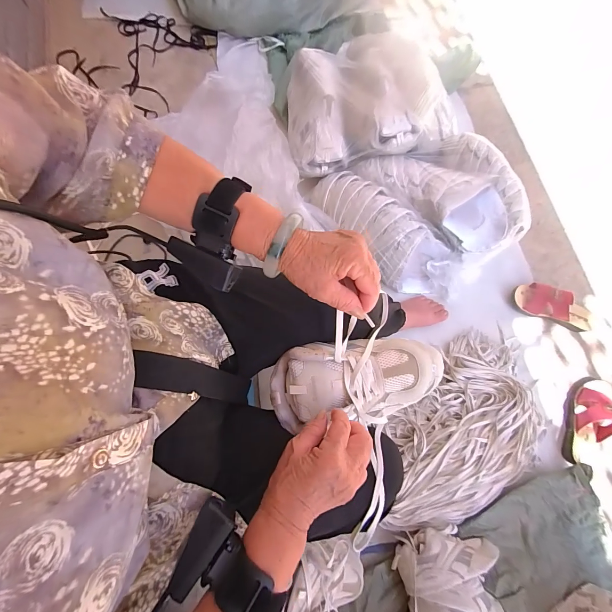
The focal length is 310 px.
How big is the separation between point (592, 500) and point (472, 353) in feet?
1.372

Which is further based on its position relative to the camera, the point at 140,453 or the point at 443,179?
the point at 443,179

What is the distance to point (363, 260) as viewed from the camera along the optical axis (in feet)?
0.901

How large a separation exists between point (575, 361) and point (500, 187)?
524mm

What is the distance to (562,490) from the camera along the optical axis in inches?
29.00

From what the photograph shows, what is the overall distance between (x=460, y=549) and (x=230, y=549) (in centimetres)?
62.4

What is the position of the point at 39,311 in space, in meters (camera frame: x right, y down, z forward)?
(-0.145, 0.003, 0.168)

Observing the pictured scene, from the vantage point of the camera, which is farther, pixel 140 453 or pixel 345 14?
pixel 345 14

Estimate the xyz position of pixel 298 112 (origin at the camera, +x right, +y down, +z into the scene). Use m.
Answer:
(-0.019, -0.523, 0.835)

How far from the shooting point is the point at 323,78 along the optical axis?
2.618 ft

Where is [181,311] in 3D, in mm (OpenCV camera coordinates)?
(-134, 6, 333)

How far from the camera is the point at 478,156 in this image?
31.59 inches

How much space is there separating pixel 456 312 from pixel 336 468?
71.8 centimetres

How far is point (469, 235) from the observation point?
754mm

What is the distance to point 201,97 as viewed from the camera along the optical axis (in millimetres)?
786

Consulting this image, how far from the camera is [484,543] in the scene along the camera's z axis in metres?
0.687

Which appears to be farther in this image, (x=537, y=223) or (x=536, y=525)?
(x=537, y=223)

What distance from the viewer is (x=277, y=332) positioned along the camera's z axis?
39.8 cm

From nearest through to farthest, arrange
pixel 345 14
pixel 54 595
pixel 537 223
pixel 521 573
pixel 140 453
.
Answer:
pixel 54 595 < pixel 140 453 < pixel 521 573 < pixel 537 223 < pixel 345 14

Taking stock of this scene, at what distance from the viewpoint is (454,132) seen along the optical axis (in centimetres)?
86.9

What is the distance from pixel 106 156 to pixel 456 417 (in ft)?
2.645

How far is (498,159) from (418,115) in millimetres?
247

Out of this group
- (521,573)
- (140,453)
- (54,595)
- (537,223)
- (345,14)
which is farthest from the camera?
(345,14)
